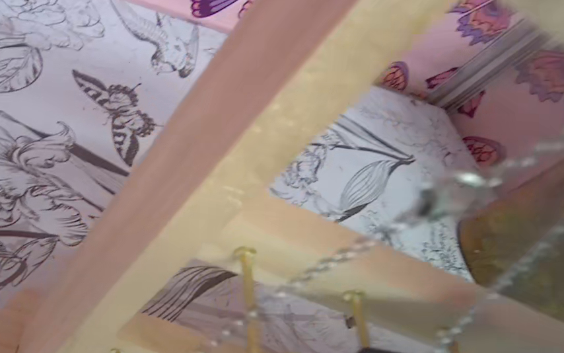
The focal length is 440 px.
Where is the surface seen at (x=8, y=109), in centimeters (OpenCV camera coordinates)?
(-19.8, -4.8, 28.8)

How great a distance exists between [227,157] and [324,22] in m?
0.032

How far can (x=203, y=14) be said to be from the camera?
54.3 cm

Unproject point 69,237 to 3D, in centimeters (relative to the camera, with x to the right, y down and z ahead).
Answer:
(-14.0, 3.8, 27.1)

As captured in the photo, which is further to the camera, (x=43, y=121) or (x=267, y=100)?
(x=43, y=121)

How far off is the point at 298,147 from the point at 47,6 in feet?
1.213

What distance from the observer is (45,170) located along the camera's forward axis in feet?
0.931

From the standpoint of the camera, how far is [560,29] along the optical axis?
3.52 inches

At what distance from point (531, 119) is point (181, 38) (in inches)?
21.13

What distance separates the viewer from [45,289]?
243 millimetres

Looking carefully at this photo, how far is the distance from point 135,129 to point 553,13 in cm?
31.9

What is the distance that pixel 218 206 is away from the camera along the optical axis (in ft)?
0.359

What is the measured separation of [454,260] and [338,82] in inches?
20.59

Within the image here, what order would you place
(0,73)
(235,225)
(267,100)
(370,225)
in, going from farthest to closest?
(370,225)
(0,73)
(235,225)
(267,100)

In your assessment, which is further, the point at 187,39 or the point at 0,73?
the point at 187,39

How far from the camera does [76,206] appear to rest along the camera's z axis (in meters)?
0.286

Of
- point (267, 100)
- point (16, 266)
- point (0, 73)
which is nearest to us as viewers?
point (267, 100)

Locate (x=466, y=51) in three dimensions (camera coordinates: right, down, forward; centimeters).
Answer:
(25.4, -17.2, 78.5)

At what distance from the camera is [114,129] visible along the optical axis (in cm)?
34.6

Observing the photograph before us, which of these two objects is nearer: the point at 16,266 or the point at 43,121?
the point at 16,266

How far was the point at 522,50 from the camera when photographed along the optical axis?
0.783m

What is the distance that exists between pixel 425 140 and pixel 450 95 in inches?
5.85

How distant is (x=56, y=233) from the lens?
0.266 m
